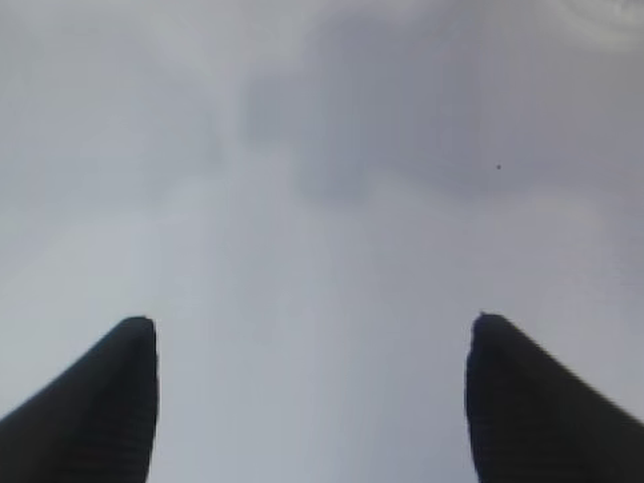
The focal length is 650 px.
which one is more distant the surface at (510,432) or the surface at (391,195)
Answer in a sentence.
In this photo, of the surface at (510,432) and the surface at (391,195), the more distant one is the surface at (391,195).

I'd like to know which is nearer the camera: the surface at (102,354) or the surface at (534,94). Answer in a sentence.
Comparing the surface at (102,354) with the surface at (534,94), the nearer to the camera is the surface at (102,354).

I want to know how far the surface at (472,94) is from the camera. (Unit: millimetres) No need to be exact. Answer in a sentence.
In camera coordinates, the surface at (472,94) has a depth of 233 millimeters.

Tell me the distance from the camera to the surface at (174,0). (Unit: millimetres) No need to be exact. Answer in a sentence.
From the viewpoint of this photo, the surface at (174,0) is 216 millimeters away.

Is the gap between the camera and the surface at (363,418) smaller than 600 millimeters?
yes

